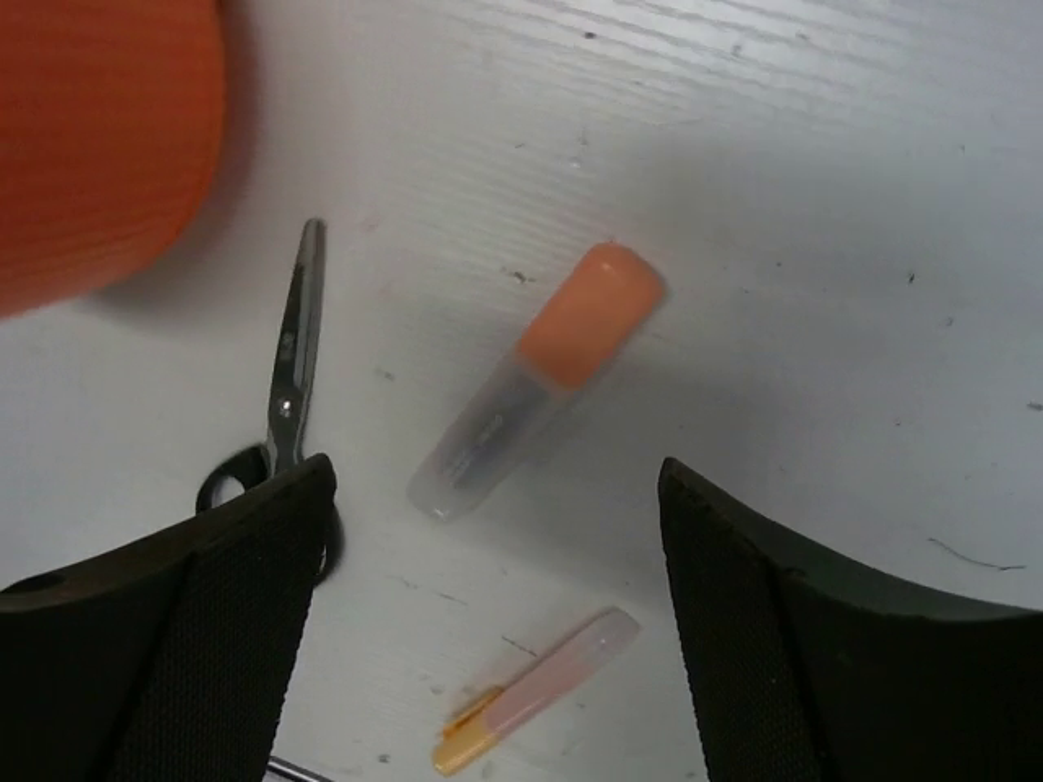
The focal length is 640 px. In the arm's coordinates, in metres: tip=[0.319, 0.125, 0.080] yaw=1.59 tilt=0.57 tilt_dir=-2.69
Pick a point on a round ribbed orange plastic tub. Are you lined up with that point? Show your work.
Round ribbed orange plastic tub: pixel (110, 82)
Going straight down, the gripper lands at: (548, 392)
Error right in the image ≈ -0.088 m
Error up in the image ≈ 0.084 m
Image right, in the arm's axes = (cos(yaw), sin(yaw)) = (cos(1.59), sin(1.59)) = (-0.019, 1.000)
Image up, in the arm's axes = (-sin(yaw), cos(yaw)) = (-1.000, -0.019)
Move = error right × image right + error up × image up = -0.088 × (-0.019, 1.000) + 0.084 × (-1.000, -0.019) = (-0.082, -0.090) m
New position = tip + move = (0.319, 0.125) + (-0.082, -0.090) = (0.237, 0.035) m
Length of the move = √((-0.082)² + (-0.090)²) = 0.122 m
Lined up (within 0.02 m)? 0.122 ≥ 0.02, so no
